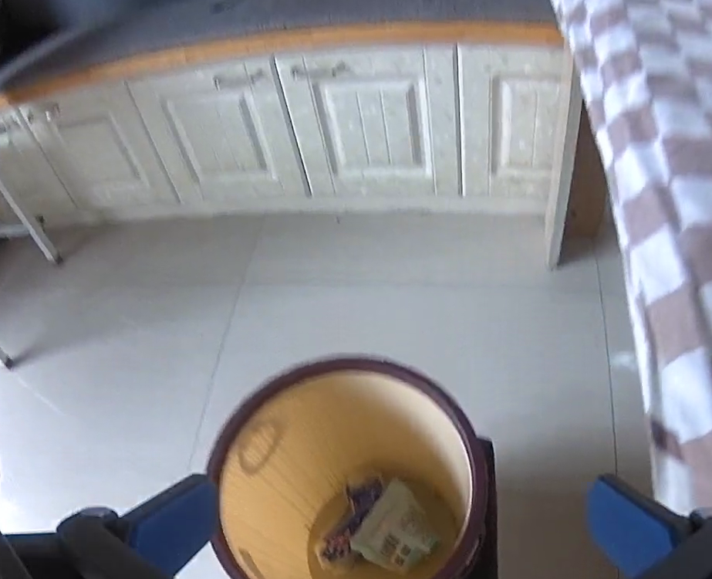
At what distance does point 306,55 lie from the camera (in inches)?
39.79

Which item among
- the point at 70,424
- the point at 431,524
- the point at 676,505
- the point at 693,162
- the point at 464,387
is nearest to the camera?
the point at 676,505

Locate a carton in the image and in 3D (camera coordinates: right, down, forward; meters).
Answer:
(396, 533), at (0.043, 0.274, 0.607)

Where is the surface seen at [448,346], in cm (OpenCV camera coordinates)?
(17.8, 10.9, 109.2)

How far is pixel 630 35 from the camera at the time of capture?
0.389m

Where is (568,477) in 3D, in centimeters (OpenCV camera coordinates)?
(35.9, 31.7, 89.1)

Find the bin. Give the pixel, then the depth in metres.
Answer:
[273, 420], 0.542 metres

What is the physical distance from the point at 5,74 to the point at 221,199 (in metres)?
0.655

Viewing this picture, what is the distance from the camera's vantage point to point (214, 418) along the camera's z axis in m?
1.082

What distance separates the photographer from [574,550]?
2.665 feet

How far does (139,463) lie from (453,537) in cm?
70.4

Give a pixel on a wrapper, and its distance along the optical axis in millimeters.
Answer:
(364, 499), 647 millimeters

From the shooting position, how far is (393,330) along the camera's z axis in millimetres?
1138

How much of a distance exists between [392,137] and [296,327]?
436mm

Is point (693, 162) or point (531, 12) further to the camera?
point (531, 12)

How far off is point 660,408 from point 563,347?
862mm

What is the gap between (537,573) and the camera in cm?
80.3

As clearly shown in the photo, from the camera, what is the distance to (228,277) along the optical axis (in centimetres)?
129.8

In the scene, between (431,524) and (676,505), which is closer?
(676,505)

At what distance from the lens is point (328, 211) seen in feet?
4.450
